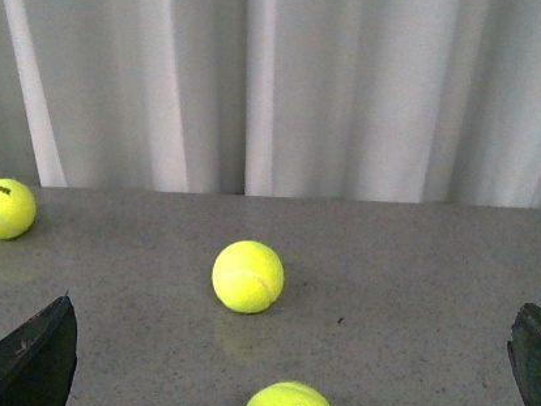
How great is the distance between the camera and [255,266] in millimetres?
472

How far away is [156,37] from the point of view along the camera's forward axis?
58.4 centimetres

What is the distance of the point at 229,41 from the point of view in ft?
2.022

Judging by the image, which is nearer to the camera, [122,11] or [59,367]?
[59,367]

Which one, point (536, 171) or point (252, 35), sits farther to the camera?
point (536, 171)

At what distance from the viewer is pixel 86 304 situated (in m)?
0.501

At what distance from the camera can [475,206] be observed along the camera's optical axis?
69.8 cm

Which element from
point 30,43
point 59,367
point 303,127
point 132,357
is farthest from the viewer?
point 303,127

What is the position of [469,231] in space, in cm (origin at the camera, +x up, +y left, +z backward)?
(-3.5, -24.1, -64.4)

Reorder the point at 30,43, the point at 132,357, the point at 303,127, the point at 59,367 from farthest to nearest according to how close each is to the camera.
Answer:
1. the point at 303,127
2. the point at 30,43
3. the point at 132,357
4. the point at 59,367

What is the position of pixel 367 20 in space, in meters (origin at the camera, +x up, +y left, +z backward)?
(0.208, -0.110, -0.594)

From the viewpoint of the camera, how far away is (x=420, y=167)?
68.1 centimetres

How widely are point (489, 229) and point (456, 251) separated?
0.075 metres

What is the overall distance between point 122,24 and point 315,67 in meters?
0.234

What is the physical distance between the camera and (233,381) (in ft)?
1.412

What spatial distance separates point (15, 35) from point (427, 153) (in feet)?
1.687

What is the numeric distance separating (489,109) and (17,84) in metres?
0.593

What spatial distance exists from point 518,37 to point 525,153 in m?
0.144

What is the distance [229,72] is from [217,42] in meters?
0.042

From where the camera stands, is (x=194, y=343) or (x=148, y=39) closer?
(x=194, y=343)

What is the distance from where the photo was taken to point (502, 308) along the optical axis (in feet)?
1.724

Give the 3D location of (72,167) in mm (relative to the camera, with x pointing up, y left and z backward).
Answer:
(47, 265, -681)

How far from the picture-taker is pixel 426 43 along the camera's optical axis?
0.588 m
